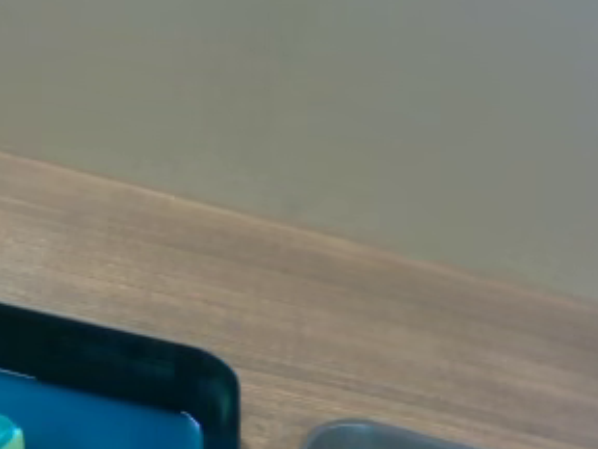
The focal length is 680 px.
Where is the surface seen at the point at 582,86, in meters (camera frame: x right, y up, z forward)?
(0.222, 0.109, 0.597)

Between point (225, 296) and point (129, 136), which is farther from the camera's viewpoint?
point (129, 136)

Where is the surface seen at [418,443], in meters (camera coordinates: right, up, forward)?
(0.064, -0.122, 0.382)

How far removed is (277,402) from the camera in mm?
398

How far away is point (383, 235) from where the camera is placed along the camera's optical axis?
647mm

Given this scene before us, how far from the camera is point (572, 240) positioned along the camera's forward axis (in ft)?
2.16

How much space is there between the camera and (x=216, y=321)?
45.4 centimetres

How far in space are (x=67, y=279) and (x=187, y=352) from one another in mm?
145

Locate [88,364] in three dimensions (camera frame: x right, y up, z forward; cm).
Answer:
(-11.0, -7.3, 33.8)

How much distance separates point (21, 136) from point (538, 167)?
17.91 inches

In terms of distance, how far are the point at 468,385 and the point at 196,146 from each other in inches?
11.71

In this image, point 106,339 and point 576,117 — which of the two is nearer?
point 106,339

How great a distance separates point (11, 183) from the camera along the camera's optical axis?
54.1 centimetres

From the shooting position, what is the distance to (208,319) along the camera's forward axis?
0.45 meters

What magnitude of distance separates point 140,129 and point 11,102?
0.12m

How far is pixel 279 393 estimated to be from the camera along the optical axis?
15.96 inches

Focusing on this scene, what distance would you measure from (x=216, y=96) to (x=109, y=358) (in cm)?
30.4

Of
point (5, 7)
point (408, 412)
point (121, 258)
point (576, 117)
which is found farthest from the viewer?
point (576, 117)

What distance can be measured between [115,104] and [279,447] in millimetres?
347

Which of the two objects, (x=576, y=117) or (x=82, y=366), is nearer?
(x=82, y=366)

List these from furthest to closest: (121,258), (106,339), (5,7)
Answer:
1. (5,7)
2. (121,258)
3. (106,339)

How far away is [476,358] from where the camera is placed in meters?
0.52

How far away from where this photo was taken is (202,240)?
0.56m
